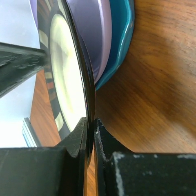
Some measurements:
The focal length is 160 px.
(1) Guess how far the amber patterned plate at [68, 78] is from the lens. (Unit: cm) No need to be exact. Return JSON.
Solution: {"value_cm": 22}
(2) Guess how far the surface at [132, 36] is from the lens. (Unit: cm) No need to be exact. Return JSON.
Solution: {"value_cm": 20}
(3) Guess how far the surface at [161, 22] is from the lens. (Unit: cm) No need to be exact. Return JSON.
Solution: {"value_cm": 17}
